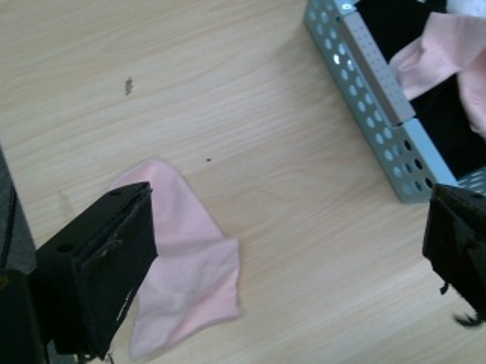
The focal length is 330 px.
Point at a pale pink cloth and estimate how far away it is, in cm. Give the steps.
Position in the image: (186, 279)
Endpoints: (169, 165), (188, 334)
Apparent size = √((188 - 169)² + (334 - 165)²) = 170 px
True size ≈ 13.3 cm
Distance from the camera = focal length · true size / apparent size = 330 · 13.3 / 170 = 25.8 cm
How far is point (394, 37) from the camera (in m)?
0.292
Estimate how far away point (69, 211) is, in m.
0.259
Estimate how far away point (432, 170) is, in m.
0.199
